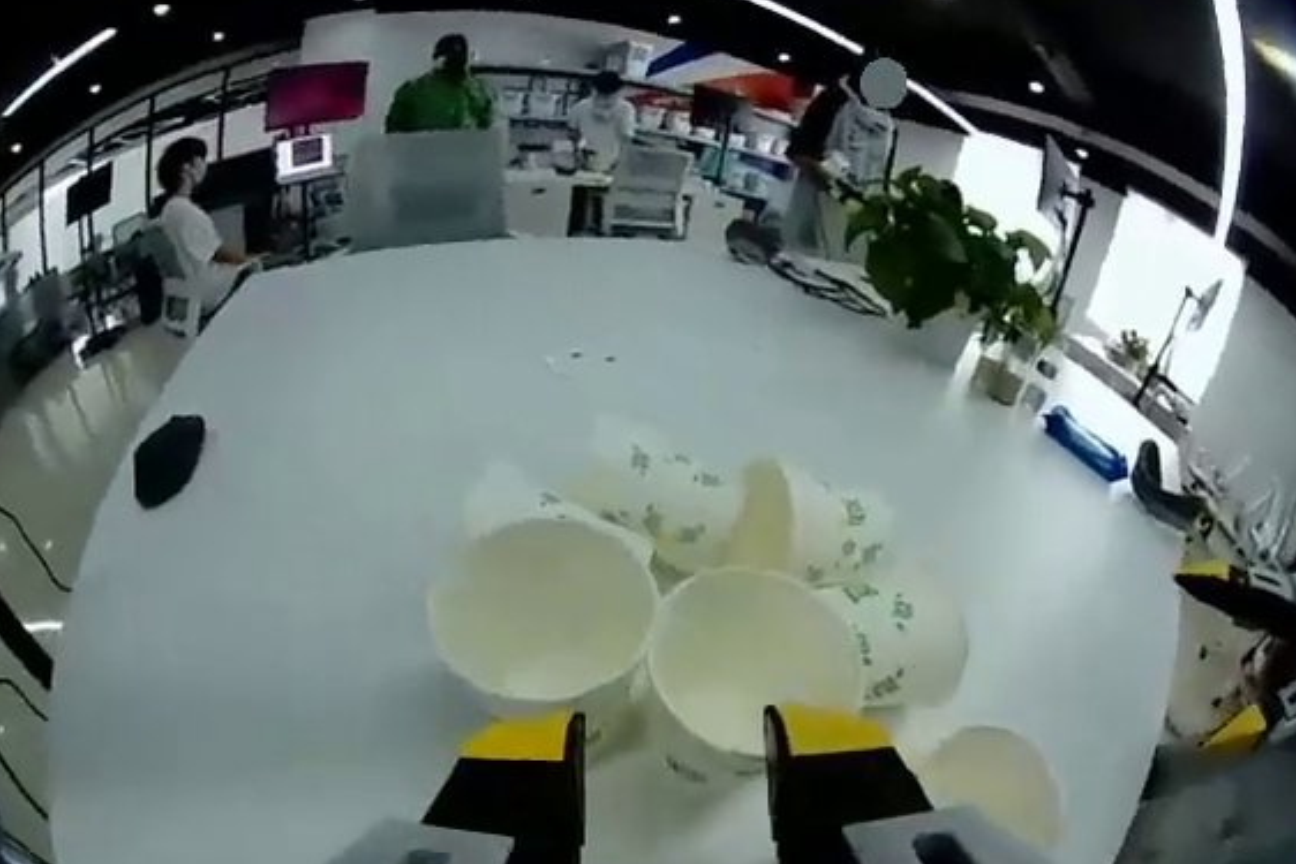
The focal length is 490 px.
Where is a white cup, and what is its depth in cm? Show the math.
Position in the image: (644, 484)
Endpoints: (594, 454), (726, 539)
Span in the image = √((726 - 594)² + (539 - 454)²) = 157 px
True span ≈ 7.7 cm
Depth = focal length × true span / span in the image = 490 × 7.7 / 157 = 24.0 cm
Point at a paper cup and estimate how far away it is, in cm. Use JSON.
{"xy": [746, 639], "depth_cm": 15.9}
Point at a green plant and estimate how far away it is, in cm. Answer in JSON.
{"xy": [942, 254], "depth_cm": 55.9}
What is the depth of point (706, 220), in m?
2.818
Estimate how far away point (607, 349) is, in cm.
49.6
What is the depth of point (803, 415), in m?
0.456
